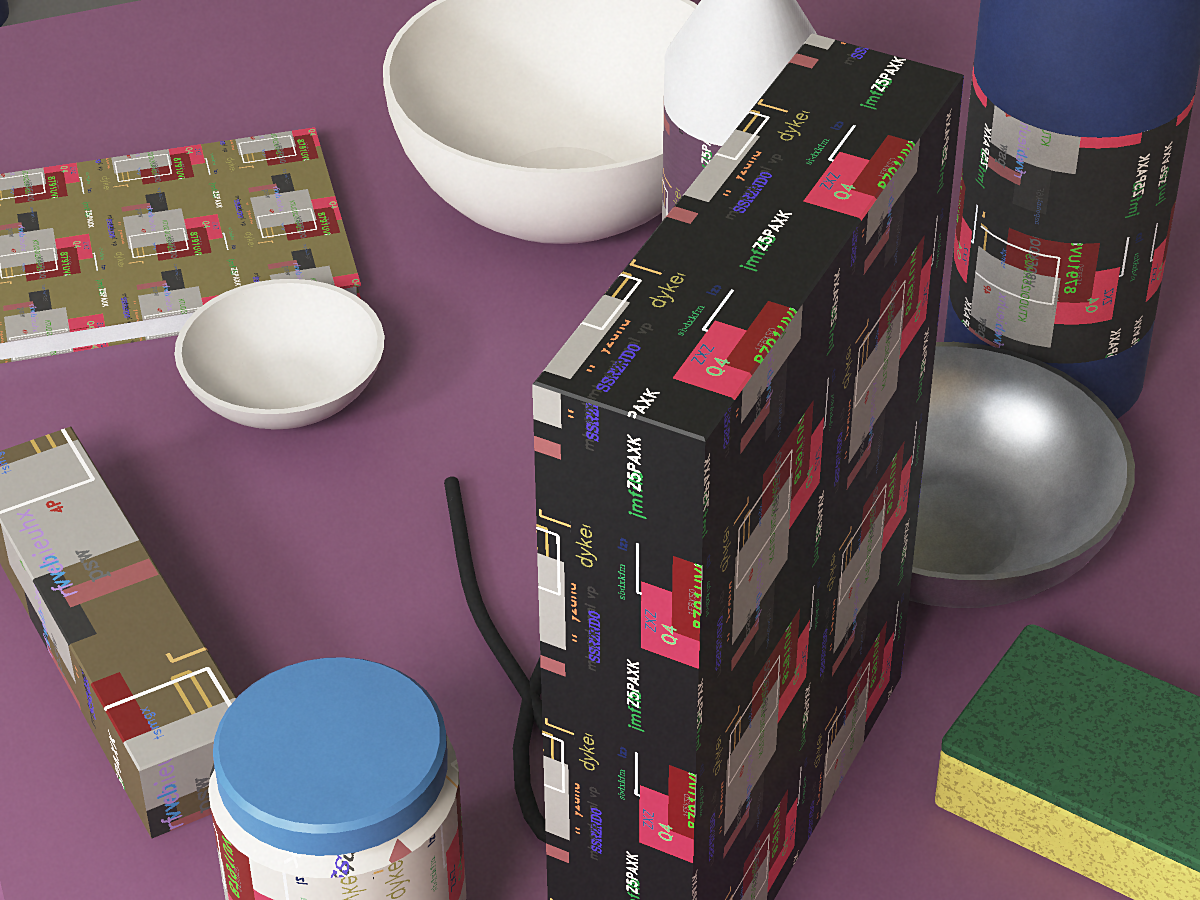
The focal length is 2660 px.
1. Between the spot at pixel (719, 167) and the bowl @ (280, 352), which is nearer the lens?
The spot at pixel (719, 167)
2. From the camera, how far is the jar @ (337, 788) in m?
0.839 metres
3. Pick the nearer of the spot at pixel (537, 708) and the box @ (742, 488).
The box @ (742, 488)
4. Is the spot at pixel (730, 843) more remote from the camera than the spot at pixel (249, 399)? Reply YES or NO.
NO
5. Estimate the true distance between the jar @ (337, 788) and the spot at pixel (249, 399). Use m.
0.339 metres
6. Can you tell how far the spot at pixel (1054, 455) is from the camera in m?
1.096 metres
